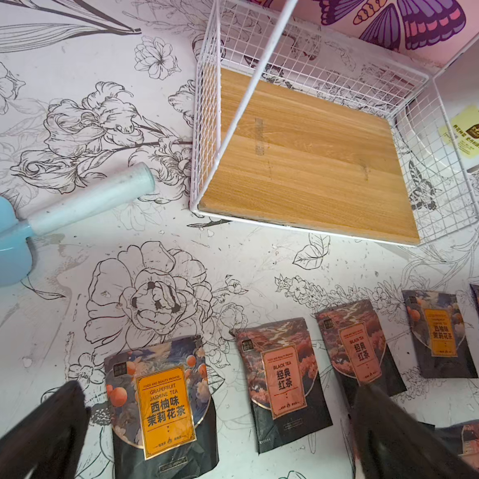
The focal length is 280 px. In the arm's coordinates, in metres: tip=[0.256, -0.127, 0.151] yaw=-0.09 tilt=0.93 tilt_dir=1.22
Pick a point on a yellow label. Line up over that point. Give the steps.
Yellow label: at (166, 414)
Going straight down, the gripper lands at: (164, 385)
Error right in the picture ≈ 0.004 m
Error up in the picture ≈ -0.019 m
Picture right, in the arm's axes = (cos(yaw), sin(yaw)) = (cos(-0.09), sin(-0.09)) = (0.996, -0.090)
Picture up, in the arm's axes = (-sin(yaw), cos(yaw)) = (0.090, 0.996)
Move = error right × picture right + error up × picture up = 0.004 × (0.996, -0.090) + (-0.019) × (0.090, 0.996) = (0.002, -0.019) m
New position = tip + move = (0.256, -0.127) + (0.002, -0.019) = (0.258, -0.146) m
Distance to move = √(0.002² + (-0.019)²) = 0.019 m
Lined up before moving (within 0.02 m)? 0.019 < 0.02, so yes
